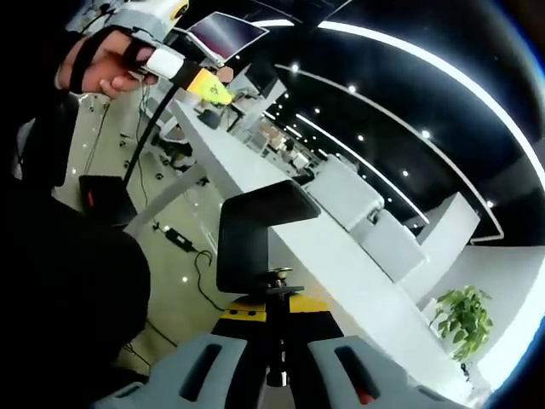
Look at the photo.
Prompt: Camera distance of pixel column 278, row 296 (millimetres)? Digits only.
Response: 93

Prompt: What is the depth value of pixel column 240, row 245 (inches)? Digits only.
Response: 4.1

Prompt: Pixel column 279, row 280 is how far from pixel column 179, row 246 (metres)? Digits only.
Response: 1.127

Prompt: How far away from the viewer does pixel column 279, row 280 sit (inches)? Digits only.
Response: 3.8

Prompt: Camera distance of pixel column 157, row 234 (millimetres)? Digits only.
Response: 902

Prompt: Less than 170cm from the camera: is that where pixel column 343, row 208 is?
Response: yes

